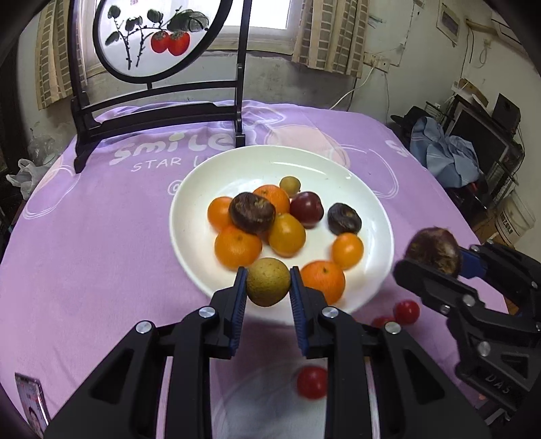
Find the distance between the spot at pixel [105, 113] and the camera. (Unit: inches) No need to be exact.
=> 15 in, roughly.
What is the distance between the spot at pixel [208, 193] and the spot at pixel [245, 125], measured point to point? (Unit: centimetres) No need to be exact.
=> Roughly 23 cm.
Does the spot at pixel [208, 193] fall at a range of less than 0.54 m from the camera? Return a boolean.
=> true
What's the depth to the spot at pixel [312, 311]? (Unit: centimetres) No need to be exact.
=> The camera is 8 cm from the spot at pixel [312, 311].
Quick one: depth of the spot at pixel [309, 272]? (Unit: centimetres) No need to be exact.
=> Maybe 17 cm.
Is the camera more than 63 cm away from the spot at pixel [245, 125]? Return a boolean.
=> false
